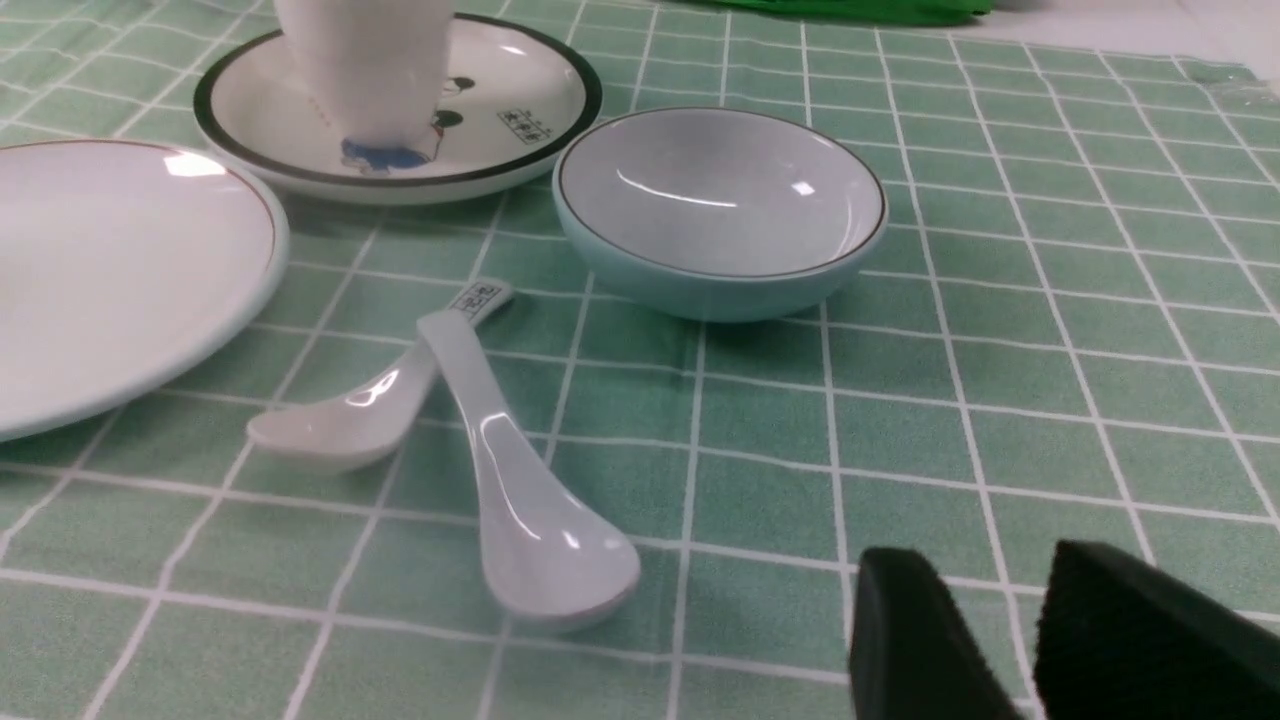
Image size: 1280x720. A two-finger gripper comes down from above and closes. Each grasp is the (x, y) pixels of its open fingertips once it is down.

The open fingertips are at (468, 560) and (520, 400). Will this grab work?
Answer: No

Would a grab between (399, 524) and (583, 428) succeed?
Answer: Yes

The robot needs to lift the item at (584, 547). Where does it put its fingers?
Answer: [[434, 500], [562, 450]]

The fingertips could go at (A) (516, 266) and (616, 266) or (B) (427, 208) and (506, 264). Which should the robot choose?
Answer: A

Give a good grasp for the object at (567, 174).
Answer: [[780, 244], [917, 275]]

